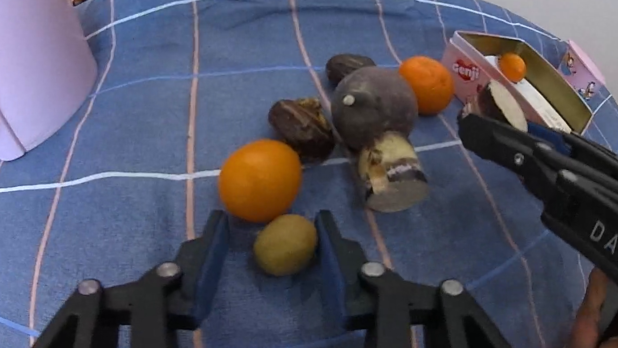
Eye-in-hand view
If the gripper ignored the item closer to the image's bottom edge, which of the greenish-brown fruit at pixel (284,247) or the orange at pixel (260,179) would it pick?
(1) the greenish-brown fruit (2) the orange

(2) the orange

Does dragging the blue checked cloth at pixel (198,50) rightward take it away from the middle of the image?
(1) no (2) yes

(1) no

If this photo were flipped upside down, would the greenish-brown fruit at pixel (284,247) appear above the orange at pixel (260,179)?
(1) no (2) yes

(2) yes

